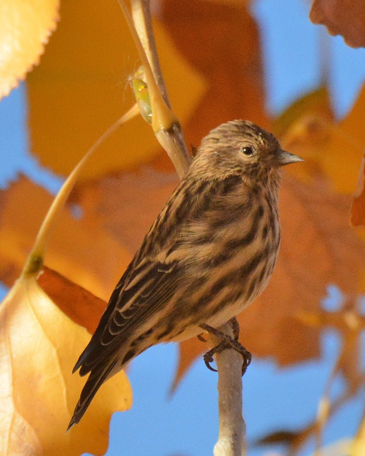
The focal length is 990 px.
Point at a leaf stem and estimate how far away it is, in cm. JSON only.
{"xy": [61, 200], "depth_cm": 29.1}
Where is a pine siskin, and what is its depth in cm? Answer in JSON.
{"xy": [196, 252], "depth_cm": 31.2}
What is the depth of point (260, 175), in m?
0.34
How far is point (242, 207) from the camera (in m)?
0.33
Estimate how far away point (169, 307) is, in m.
0.31
